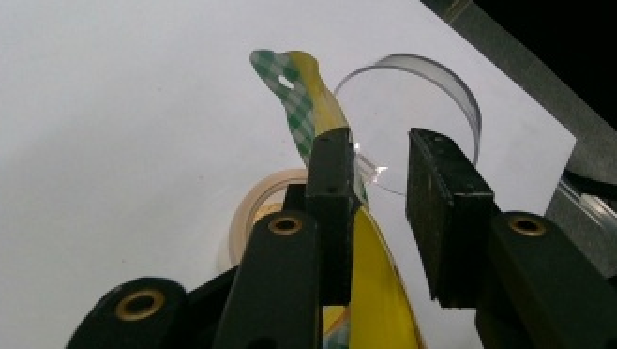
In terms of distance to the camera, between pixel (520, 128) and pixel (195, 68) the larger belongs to pixel (520, 128).
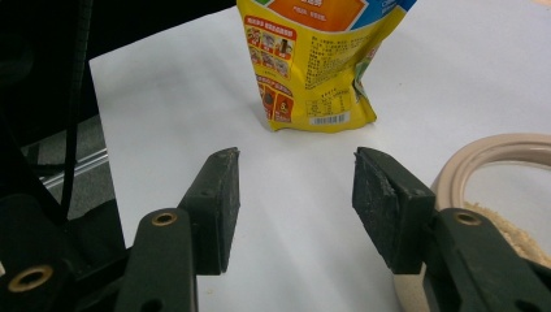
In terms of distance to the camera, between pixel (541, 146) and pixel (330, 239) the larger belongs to pixel (330, 239).
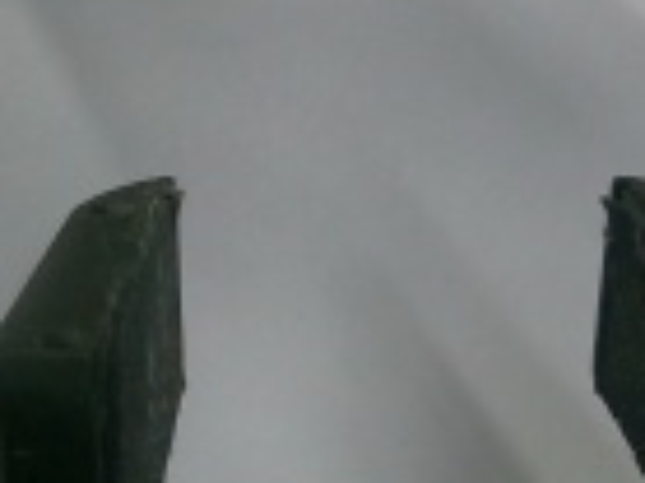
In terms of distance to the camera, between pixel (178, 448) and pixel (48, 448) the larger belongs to pixel (178, 448).
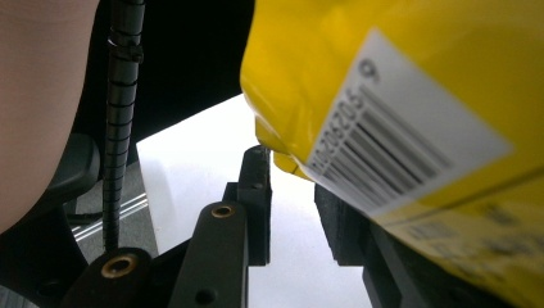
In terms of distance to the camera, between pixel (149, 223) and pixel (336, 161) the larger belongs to pixel (149, 223).
